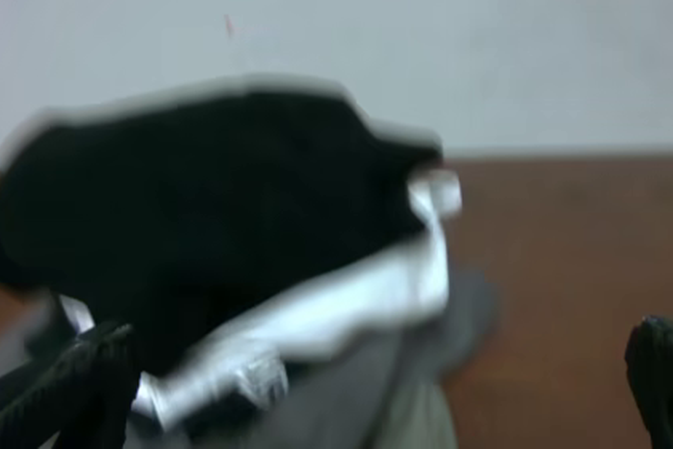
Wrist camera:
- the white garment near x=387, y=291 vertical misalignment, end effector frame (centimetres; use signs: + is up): -9.2
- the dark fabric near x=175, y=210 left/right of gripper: left
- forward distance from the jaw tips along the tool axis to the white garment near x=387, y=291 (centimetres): 12.4
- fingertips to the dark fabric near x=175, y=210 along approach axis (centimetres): 10.9
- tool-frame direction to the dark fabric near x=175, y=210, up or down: down
